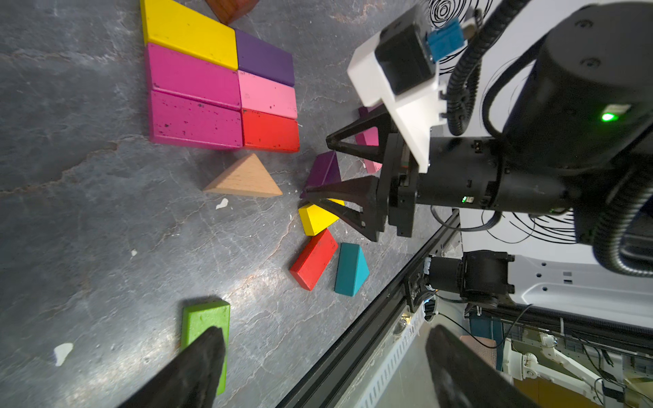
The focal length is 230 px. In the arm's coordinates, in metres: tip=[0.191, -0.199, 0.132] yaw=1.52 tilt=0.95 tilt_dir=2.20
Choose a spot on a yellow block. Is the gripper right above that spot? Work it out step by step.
Yellow block: pixel (175, 27)
Where the gripper would land: (208, 283)
Offset right in the picture ≈ -0.033 m
Offset up in the picture ≈ 0.169 m
Picture right, in the arm's axes = (cos(yaw), sin(yaw)) = (cos(1.52), sin(1.52)) = (0.051, 0.999)
Picture up, in the arm's axes = (-sin(yaw), cos(yaw)) = (-0.999, 0.051)
Move = offset right × picture right + offset up × picture up = -0.033 × (0.051, 0.999) + 0.169 × (-0.999, 0.051) = (-0.171, -0.024) m
Goal = tip + move = (0.191, -0.199) + (-0.171, -0.024) = (0.020, -0.223) m
Distance to move = √((-0.171)² + (-0.024)²) = 0.173 m
Lined up (within 0.02 m)? 0.173 ≥ 0.02, so no
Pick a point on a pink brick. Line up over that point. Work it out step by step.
Pink brick: pixel (268, 97)
Where the gripper would land: (208, 283)
Offset right in the picture ≈ 0.041 m
Offset up in the picture ≈ 0.151 m
Picture right, in the arm's axes = (cos(yaw), sin(yaw)) = (cos(1.52), sin(1.52)) = (0.051, 0.999)
Picture up, in the arm's axes = (-sin(yaw), cos(yaw)) = (-0.999, 0.051)
Move = offset right × picture right + offset up × picture up = 0.041 × (0.051, 0.999) + 0.151 × (-0.999, 0.051) = (-0.149, 0.049) m
Goal = tip + move = (0.191, -0.199) + (-0.149, 0.049) = (0.042, -0.150) m
Distance to move = √((-0.149)² + 0.049²) = 0.157 m
Lined up to begin with (within 0.02 m)? 0.157 ≥ 0.02, so no
